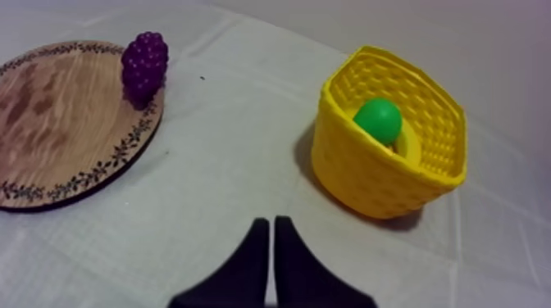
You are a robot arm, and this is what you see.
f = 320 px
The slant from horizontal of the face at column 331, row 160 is 80 deg.
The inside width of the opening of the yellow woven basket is 8.6 in.
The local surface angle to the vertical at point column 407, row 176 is 5 deg.
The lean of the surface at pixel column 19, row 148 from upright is 89 deg.
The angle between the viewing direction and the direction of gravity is 44 deg.
